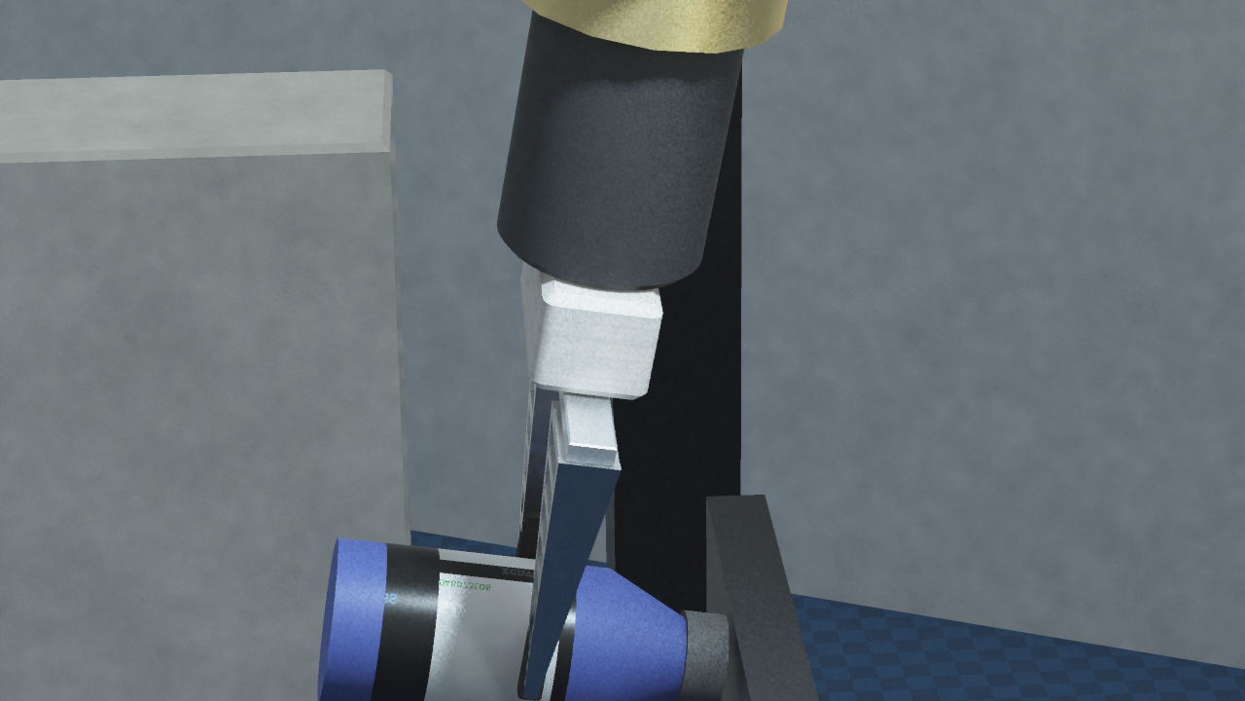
How much deeper does the point at (508, 366) sit in the image than the bottle at pixel (480, 629) in feet? Leave out the unit.
7.1

I'm trying to figure out how much farther back the point at (1209, 88) is than the point at (716, 153). Any idea in feet? Leave out the unit.
6.1

What depth does the camera see the point at (1134, 521) at in feet? Leave out the unit.
9.5

Which lies at the greater depth: the point at (694, 15) or the point at (1087, 52)?
point at (1087, 52)

Quick sanity check: the point at (705, 18) more than 1 foot out from the camera?
yep

